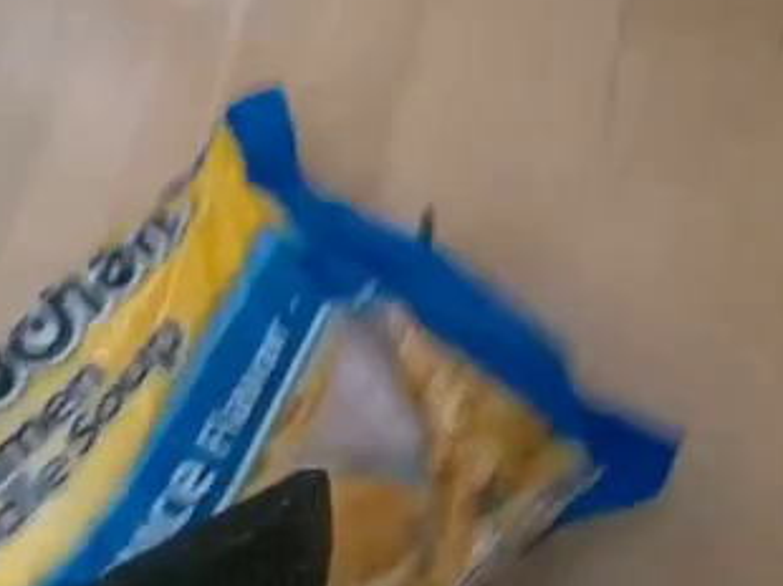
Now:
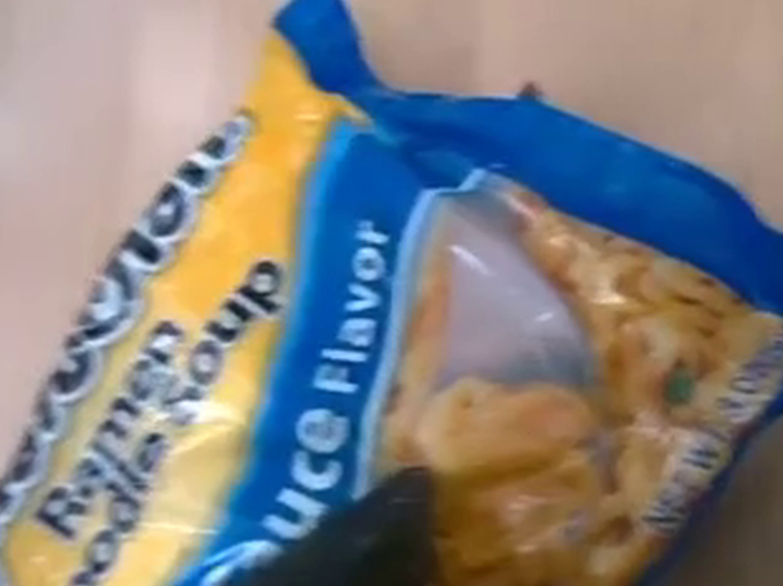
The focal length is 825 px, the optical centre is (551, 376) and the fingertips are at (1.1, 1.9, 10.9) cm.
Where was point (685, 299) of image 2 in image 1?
[510, 426]
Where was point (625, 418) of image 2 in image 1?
[444, 515]
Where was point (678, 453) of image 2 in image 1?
[481, 550]
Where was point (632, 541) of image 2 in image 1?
out of view
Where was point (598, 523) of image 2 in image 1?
out of view
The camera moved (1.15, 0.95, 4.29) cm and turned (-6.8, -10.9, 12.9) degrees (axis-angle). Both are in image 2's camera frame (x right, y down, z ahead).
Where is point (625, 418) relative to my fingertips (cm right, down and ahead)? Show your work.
In image 1: (444, 515)
Lens distortion: small
With the camera's turn undone = (444, 515) rotated by (6.8, 10.9, -12.9) degrees = (623, 419)
Disparity in x = 623 - 625 = -2 px, too small to triangulate
Depth by eye ~ 9.4 cm
Right of the camera = (x - centre x) * depth / focal length = (625 - 551) * 9.4 / 825 = 0.8 cm
Down from the camera = (y - centre y) * depth / focal length = (418 - 376) * 9.4 / 825 = 0.5 cm
Offset = (right, down, depth) - fingertips = (0.8, 0.5, 9.4) - (1.1, 1.9, 10.9) = (-0.3, -1.4, -1.5) cm
Between the fingers? no
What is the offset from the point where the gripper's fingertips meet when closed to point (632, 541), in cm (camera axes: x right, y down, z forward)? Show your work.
In image 1: out of view, so can't triangulate
Depth by eye ~ 9.4 cm
Right of the camera = (x - centre x) * depth / focal length = (632 - 551) * 9.4 / 825 = 0.9 cm
Down from the camera = (y - centre y) * depth / focal length = (541 - 376) * 9.4 / 825 = 1.9 cm
Offset = (right, down, depth) - fingertips = (0.9, 1.9, 9.4) - (1.1, 1.9, 10.9) = (-0.2, 0.0, -1.5) cm
Between the fingers? yes
